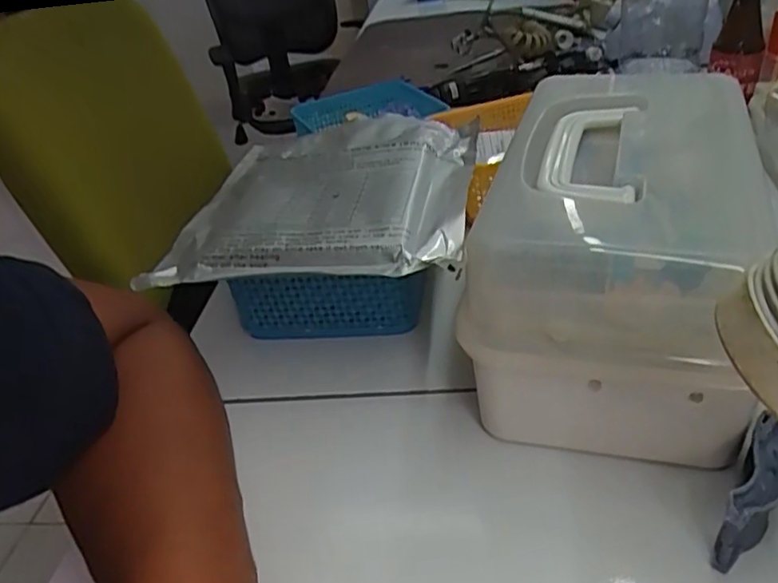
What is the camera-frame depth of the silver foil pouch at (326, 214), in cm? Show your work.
Edges: (131, 279), (462, 266)
Real size across the line of sight ≈ 23.5 cm
Size in pixels = √((462 - 131)² + (279 - 266)²) = 331 px
Focal length ≈ 630 px
Distance from the camera = focal length × real size / size in pixels = 630 × 23.5 / 331 = 44.7 cm
